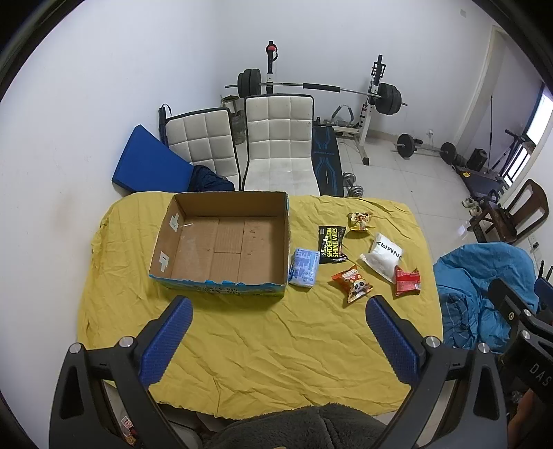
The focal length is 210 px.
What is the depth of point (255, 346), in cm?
46.9
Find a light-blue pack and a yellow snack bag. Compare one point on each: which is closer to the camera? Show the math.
Light-blue pack: pixel (303, 267), depth ≈ 55.1 cm
Yellow snack bag: pixel (360, 220), depth ≈ 63.8 cm
Comparison: 55.1 < 63.8
Closer to the camera: light-blue pack
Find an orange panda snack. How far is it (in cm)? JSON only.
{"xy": [352, 283], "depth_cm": 51.2}
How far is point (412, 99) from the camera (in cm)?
172.7
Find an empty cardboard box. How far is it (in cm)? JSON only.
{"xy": [193, 273], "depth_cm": 56.9}
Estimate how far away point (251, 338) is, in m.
0.480
